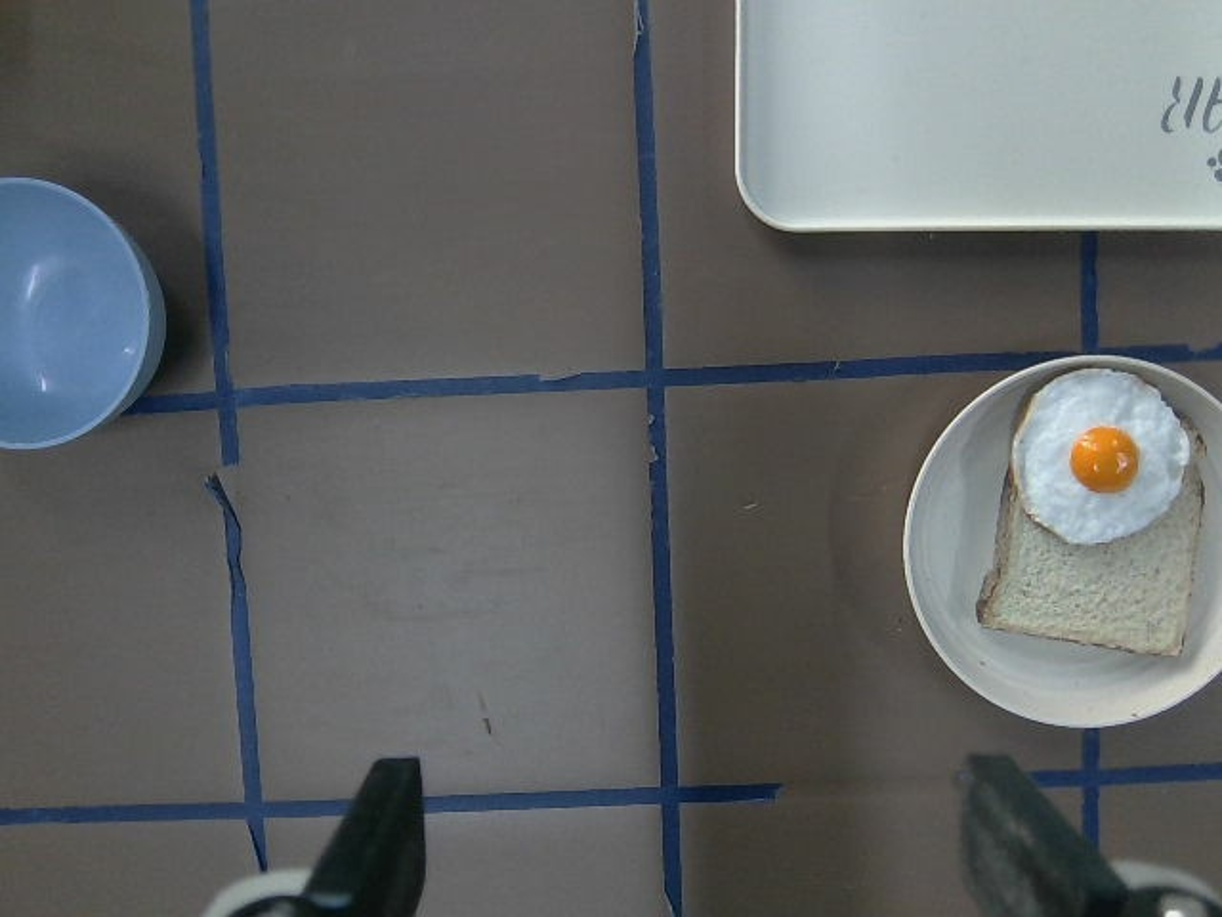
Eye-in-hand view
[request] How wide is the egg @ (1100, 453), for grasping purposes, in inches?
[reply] Roughly 3.5 inches
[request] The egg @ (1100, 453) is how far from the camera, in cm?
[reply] Roughly 45.6 centimetres
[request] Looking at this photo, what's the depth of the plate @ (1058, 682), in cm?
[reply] Roughly 48.9 centimetres
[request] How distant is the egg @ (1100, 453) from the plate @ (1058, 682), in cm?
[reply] Roughly 13.1 centimetres
